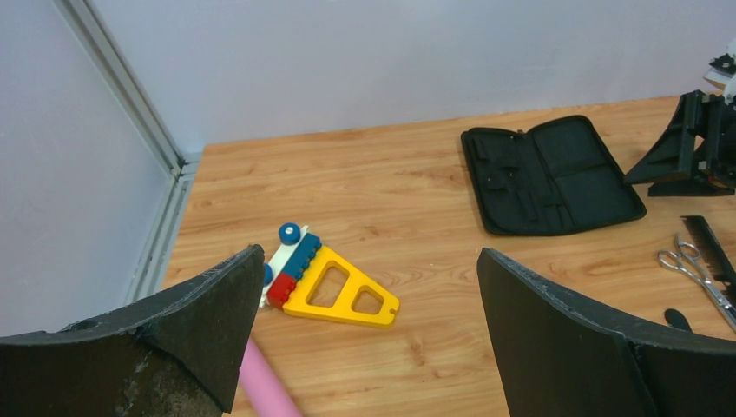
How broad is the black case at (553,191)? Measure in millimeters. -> 209 mm
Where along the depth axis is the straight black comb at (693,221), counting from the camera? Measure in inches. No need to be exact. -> It's roughly 20 in from the lens.
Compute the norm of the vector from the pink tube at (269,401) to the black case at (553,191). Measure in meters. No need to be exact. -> Straight line: 0.46 m.
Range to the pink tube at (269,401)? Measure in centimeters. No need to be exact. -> 36 cm.
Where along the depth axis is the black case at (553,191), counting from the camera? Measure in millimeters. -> Approximately 544 mm.
